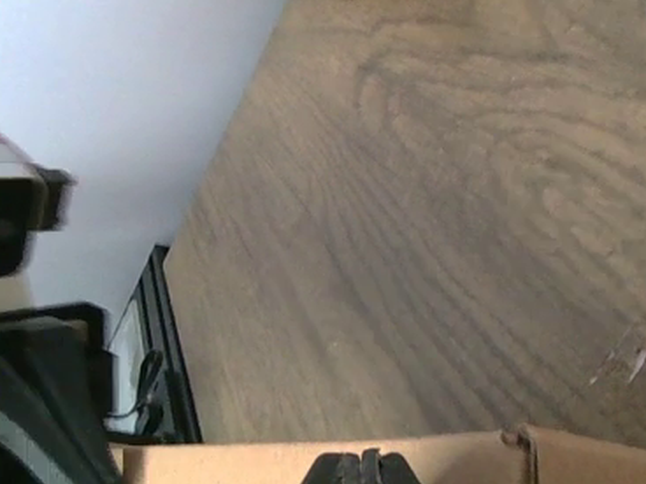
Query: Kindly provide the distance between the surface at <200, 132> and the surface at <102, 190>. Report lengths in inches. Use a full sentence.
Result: The vector from the surface at <200, 132> to the surface at <102, 190> has a length of 4.7 in.
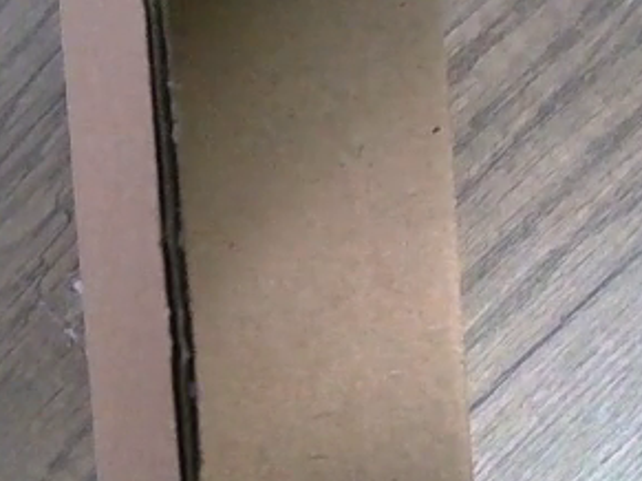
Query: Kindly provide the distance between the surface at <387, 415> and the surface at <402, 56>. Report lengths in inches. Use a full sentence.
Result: The vector from the surface at <387, 415> to the surface at <402, 56> has a length of 1.2 in.
